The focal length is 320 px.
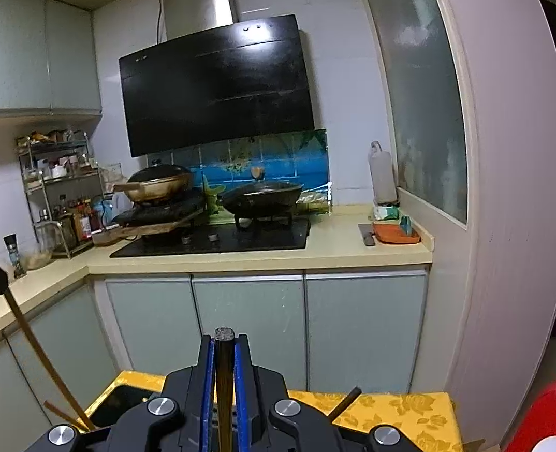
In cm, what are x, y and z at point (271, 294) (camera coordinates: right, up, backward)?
(-2.0, -21.0, -97.4)

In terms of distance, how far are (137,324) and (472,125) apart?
1.226 m

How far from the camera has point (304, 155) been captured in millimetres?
1412

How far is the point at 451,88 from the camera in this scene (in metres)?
0.592

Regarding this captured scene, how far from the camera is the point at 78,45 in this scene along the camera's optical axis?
1248mm

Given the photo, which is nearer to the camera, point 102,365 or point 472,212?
point 472,212

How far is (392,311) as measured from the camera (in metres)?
0.928

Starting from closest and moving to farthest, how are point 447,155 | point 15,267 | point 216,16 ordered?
point 447,155
point 15,267
point 216,16

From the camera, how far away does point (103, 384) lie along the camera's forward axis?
1058mm

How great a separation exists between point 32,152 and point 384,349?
1.615m

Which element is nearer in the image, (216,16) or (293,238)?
(293,238)

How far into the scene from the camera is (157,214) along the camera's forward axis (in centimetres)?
111.5

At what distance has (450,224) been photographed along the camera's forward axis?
2.351ft

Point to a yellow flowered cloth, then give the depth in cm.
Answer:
(398, 410), 44.1 cm

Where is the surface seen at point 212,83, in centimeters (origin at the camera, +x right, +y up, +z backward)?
(-25.5, 61.9, -125.0)

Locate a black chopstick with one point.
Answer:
[225, 437]

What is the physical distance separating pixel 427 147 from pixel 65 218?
1444 mm

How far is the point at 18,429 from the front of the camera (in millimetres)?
578

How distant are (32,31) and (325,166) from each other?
150.8cm
